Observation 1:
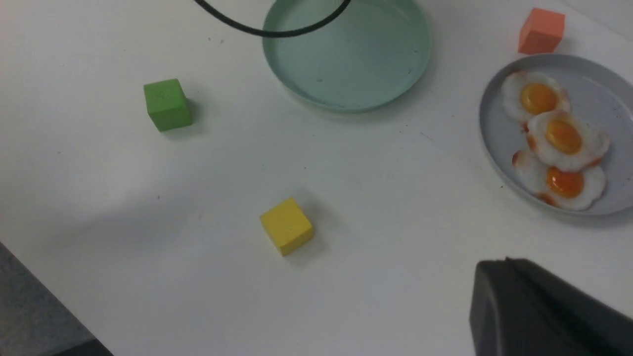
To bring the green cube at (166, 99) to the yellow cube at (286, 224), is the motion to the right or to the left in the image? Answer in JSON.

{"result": "right"}

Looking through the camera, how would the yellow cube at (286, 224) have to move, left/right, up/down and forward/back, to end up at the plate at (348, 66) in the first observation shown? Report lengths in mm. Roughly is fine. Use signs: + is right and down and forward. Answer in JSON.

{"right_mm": 60, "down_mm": -168, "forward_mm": 105}

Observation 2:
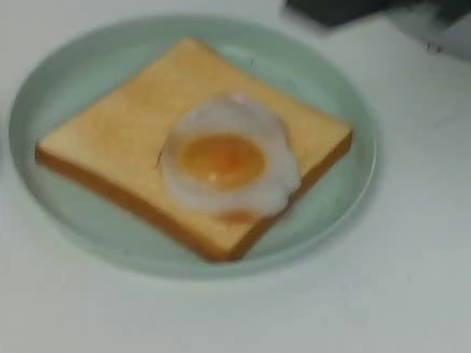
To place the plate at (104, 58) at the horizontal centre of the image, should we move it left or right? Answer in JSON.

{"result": "right"}

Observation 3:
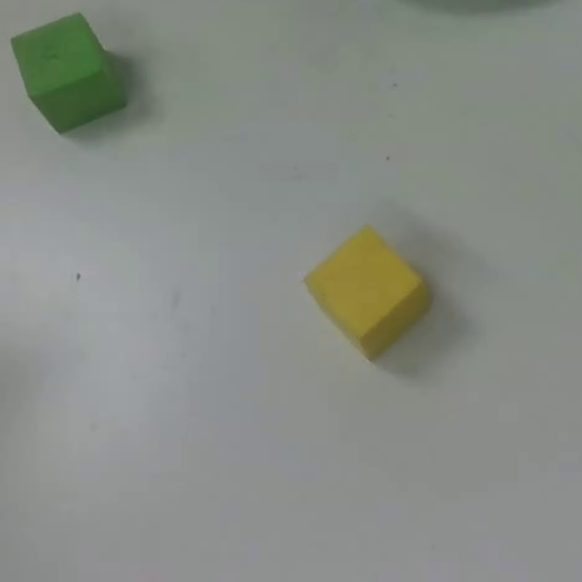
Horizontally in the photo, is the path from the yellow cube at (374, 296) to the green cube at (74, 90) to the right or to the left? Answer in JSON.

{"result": "left"}

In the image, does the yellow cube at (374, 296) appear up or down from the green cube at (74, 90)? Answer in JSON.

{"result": "down"}

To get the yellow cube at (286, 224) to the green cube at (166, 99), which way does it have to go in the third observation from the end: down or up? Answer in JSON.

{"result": "up"}

